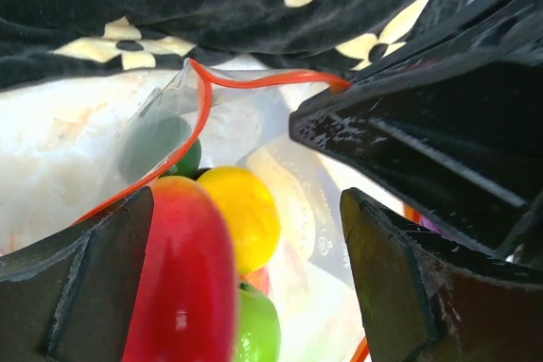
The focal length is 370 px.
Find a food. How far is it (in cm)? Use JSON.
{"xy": [243, 198], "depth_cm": 26.1}
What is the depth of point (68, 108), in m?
0.366
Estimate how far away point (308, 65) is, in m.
0.521
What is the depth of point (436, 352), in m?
0.075
